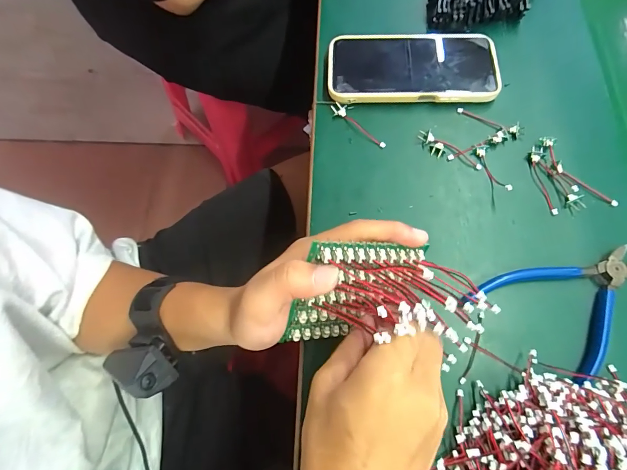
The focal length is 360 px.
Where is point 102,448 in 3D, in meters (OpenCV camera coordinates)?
(-0.180, 0.183, 0.314)

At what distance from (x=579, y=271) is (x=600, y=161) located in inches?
5.22

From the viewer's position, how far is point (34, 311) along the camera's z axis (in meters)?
0.276

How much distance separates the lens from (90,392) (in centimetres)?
35.0

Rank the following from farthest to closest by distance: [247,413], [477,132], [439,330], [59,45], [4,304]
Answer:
[59,45] → [247,413] → [477,132] → [4,304] → [439,330]

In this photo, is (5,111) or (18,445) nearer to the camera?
(18,445)

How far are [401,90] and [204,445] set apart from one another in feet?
1.531

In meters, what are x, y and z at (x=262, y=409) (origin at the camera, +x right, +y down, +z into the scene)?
(-0.067, 0.233, 0.479)

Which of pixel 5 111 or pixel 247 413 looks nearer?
pixel 247 413

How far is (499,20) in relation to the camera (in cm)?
38.6

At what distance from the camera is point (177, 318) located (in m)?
0.276

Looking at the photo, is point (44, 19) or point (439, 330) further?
point (44, 19)

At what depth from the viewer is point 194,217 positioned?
0.513 meters

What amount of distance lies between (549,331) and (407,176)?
0.176 meters

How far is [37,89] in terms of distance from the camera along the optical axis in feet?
4.381

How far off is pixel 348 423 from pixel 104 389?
0.951 ft

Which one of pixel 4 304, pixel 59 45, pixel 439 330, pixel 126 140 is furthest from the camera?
pixel 59 45

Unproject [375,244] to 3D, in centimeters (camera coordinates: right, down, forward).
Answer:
(3.8, 0.6, 21.4)

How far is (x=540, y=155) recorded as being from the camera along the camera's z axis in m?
0.321

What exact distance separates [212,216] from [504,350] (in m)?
0.393

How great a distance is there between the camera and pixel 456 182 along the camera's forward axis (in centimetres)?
32.7

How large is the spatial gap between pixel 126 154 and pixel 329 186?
1146 mm

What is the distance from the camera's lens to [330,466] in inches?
6.93
